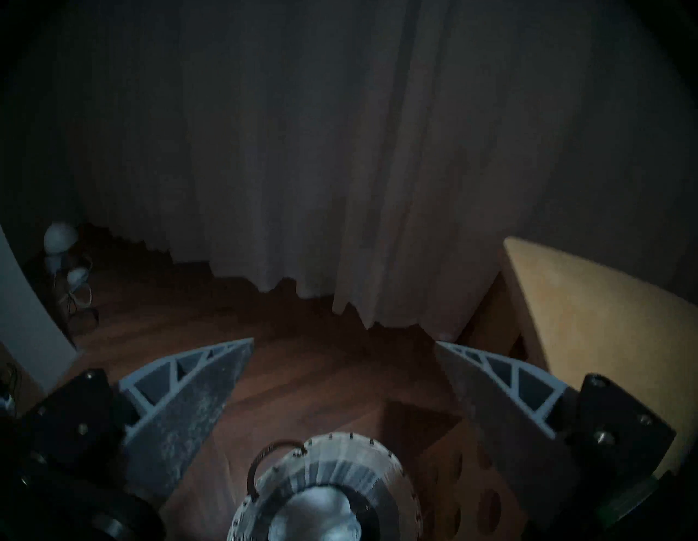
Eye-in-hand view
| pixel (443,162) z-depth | 73.6 cm |
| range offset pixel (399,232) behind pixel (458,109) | 26.9 cm |
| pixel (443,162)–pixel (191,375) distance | 81.3 cm |
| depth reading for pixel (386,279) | 103.5 cm |
